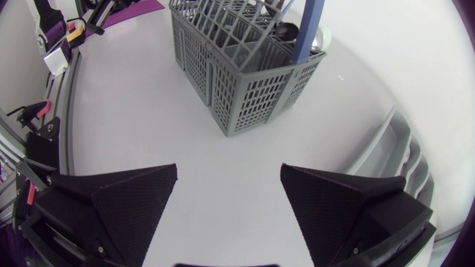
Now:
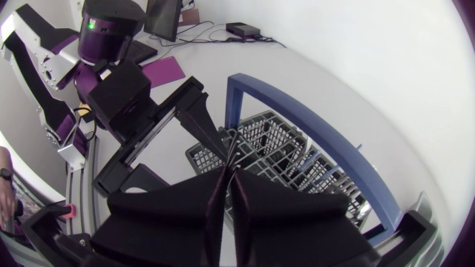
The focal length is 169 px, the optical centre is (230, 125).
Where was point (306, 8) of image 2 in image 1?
out of view
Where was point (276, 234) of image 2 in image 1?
on the gripper
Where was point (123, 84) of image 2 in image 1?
out of view
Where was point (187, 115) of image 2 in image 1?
out of view
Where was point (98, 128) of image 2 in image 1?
[81, 50]
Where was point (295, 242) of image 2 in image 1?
on the gripper
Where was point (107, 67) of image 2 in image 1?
out of view
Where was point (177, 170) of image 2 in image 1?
[154, 58]
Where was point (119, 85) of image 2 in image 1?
out of view
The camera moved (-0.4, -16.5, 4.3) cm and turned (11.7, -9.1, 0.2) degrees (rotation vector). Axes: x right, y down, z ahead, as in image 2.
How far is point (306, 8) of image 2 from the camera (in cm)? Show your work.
Match in image 1: out of view, so can't triangulate
Depth by eye ≈ 58.6 cm
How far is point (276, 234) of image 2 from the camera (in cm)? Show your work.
Match in image 1: it moves with the camera, so can't triangulate
Depth by eye ≈ 3.8 cm
